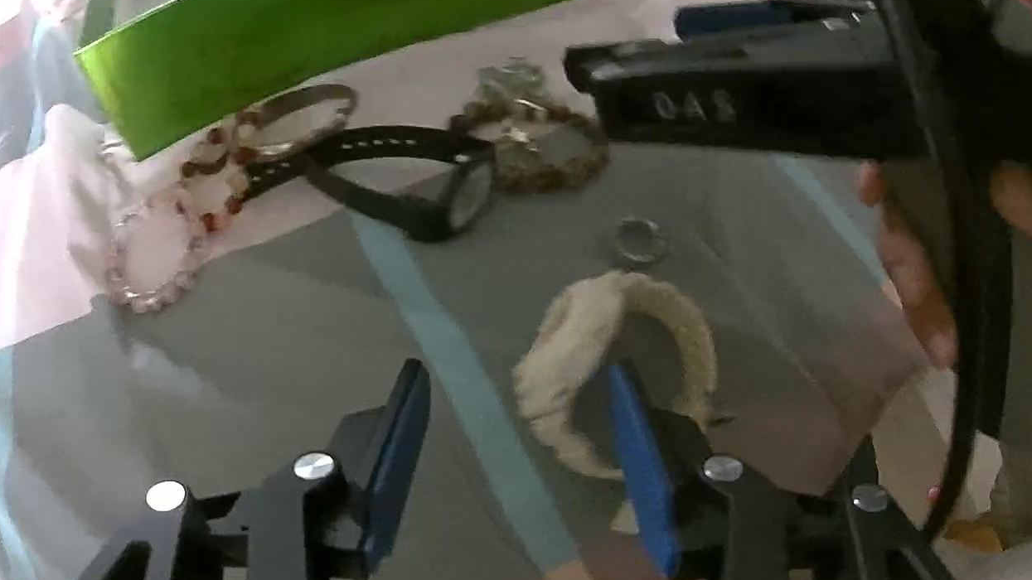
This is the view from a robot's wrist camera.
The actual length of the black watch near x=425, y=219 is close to 7.8 cm.
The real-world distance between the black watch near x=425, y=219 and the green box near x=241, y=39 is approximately 12.4 cm.
